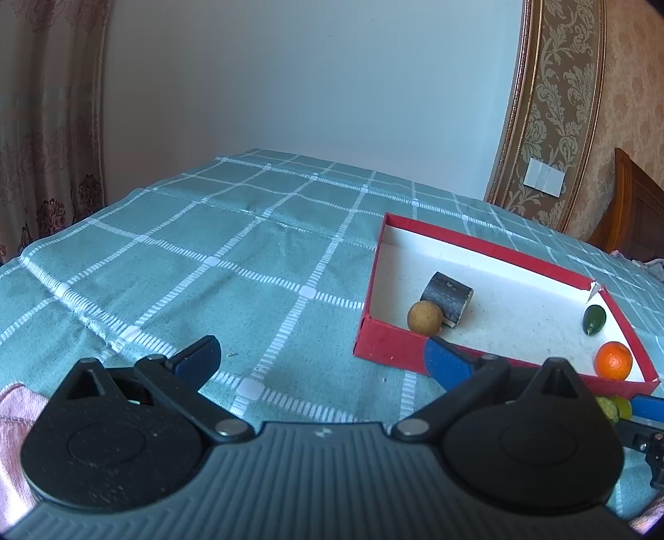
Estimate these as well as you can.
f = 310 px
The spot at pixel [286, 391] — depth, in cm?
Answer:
16.3 cm
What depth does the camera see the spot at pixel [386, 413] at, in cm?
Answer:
15.9 cm
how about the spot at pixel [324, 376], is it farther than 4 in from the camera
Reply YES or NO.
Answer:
YES
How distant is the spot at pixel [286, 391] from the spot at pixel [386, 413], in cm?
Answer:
5.8 cm
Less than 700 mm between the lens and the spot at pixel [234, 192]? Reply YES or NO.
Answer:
YES
